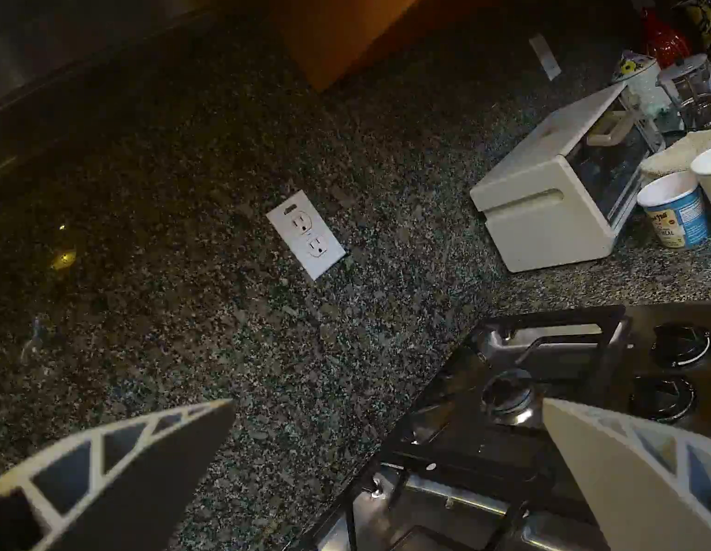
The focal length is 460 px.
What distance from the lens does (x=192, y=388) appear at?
21.22 inches

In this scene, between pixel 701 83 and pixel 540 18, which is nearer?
pixel 701 83

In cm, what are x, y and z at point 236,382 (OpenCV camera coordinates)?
(-15.1, 13.4, 56.7)

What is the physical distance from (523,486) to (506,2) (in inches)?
40.34

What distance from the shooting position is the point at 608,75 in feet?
3.950

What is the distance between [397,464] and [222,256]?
0.339 metres

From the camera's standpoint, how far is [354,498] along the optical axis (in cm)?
54.4

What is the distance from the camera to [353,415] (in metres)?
0.644

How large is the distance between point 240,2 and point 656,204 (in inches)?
24.76

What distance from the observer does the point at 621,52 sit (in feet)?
4.206

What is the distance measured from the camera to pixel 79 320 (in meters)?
0.487

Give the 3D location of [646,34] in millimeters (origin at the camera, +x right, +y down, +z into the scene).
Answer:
(882, -746, 1220)

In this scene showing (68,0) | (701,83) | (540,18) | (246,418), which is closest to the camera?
(68,0)

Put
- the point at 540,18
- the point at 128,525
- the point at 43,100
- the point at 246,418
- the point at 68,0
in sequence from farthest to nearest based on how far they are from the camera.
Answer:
1. the point at 540,18
2. the point at 246,418
3. the point at 43,100
4. the point at 68,0
5. the point at 128,525

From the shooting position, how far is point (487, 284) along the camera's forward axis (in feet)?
2.693

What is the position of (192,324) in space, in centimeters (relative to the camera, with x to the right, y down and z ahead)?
(-19.9, 5.9, 55.0)

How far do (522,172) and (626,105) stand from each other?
0.273 metres

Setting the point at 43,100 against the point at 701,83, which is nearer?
the point at 43,100

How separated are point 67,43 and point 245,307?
358mm

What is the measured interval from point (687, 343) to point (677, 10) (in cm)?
134.7

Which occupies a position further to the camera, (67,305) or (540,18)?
(540,18)

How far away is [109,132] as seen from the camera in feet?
1.717

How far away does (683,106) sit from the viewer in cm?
75.7
